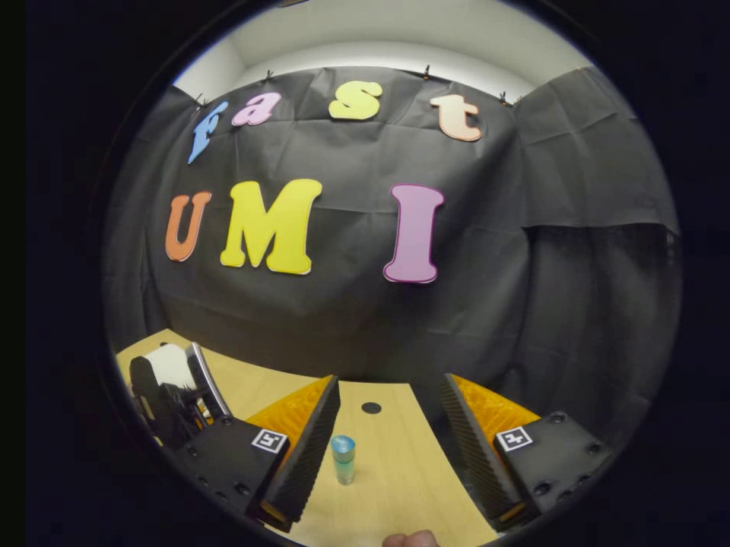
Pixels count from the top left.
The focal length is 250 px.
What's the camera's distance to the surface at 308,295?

around 29.2 inches

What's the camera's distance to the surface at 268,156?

around 28.4 inches

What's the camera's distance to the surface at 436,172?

around 28.7 inches

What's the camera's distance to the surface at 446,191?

around 28.9 inches

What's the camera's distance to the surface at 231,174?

around 28.9 inches

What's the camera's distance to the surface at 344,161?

around 28.5 inches

